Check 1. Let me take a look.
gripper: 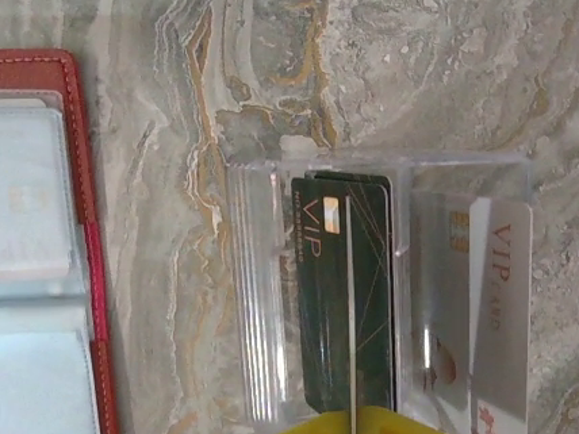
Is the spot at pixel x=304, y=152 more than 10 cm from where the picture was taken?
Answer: Yes.
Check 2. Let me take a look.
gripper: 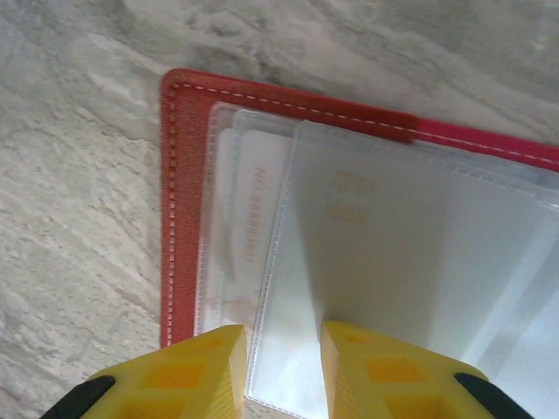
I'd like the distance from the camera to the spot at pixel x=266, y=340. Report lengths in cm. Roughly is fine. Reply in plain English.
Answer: From the lens, the spot at pixel x=266, y=340 is about 11 cm away.
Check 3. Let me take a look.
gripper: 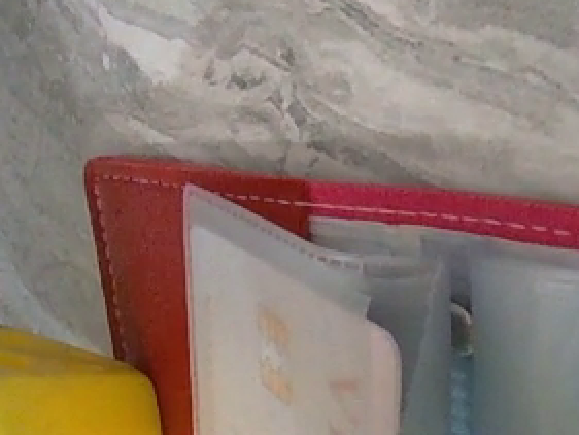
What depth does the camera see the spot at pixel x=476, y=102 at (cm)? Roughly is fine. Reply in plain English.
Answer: From where the picture was taken, the spot at pixel x=476, y=102 is about 9 cm away.
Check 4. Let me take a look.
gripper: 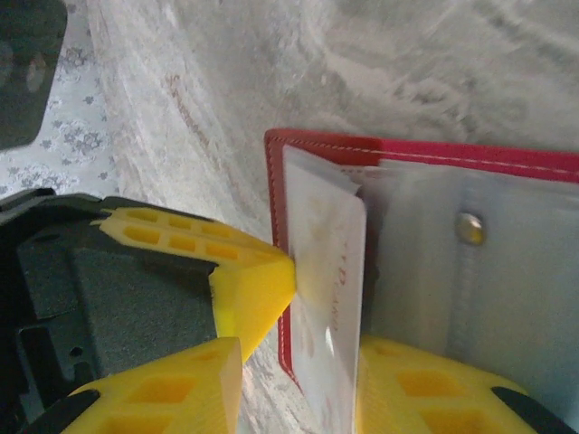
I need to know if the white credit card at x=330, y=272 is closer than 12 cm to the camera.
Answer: Yes.
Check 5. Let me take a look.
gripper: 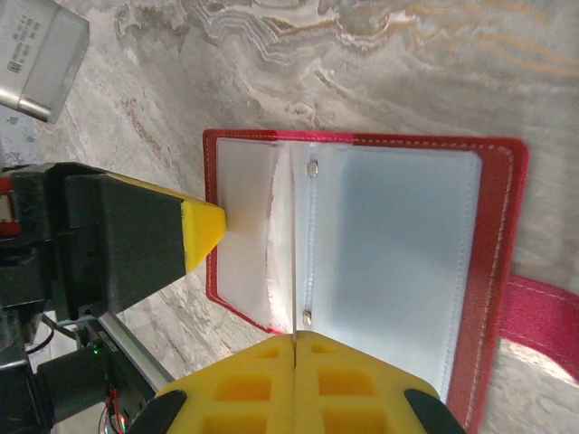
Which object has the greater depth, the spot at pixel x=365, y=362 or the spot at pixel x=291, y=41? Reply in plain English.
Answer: Comparing how far the spot at pixel x=365, y=362 and the spot at pixel x=291, y=41 are from the camera, the farther is the spot at pixel x=291, y=41.
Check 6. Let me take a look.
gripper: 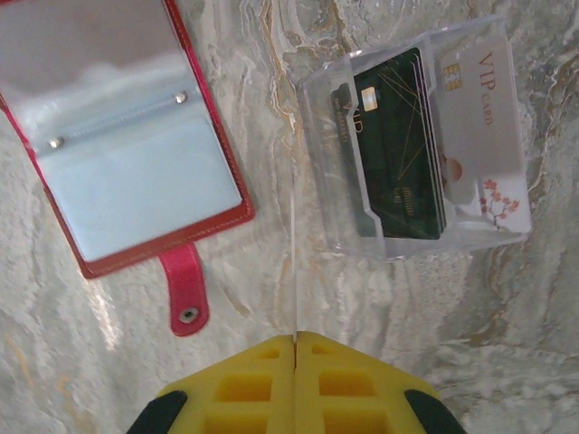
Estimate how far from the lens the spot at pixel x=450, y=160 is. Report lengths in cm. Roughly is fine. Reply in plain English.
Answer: The spot at pixel x=450, y=160 has a depth from the camera of 18 cm.
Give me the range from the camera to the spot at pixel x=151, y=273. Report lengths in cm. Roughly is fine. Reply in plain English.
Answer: The spot at pixel x=151, y=273 appears at a camera distance of 21 cm.
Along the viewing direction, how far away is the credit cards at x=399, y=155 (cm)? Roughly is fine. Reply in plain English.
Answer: Along the camera's viewing axis, the credit cards at x=399, y=155 is 18 cm out.
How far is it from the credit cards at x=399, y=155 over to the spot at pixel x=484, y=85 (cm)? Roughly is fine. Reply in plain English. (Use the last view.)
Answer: In the real scene, the credit cards at x=399, y=155 and the spot at pixel x=484, y=85 are separated by 5 cm, point to point.
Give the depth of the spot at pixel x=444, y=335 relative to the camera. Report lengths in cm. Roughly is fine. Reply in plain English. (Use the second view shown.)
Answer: In camera coordinates, the spot at pixel x=444, y=335 has a depth of 9 cm.
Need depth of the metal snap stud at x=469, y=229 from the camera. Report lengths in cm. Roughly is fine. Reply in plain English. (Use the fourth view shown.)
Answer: The metal snap stud at x=469, y=229 sits 7 cm from the camera.
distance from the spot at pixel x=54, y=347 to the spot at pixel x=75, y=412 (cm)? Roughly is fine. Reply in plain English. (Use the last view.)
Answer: The actual distance between the spot at pixel x=54, y=347 and the spot at pixel x=75, y=412 is close to 4 cm.
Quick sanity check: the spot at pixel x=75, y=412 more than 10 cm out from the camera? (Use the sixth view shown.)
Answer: Yes.
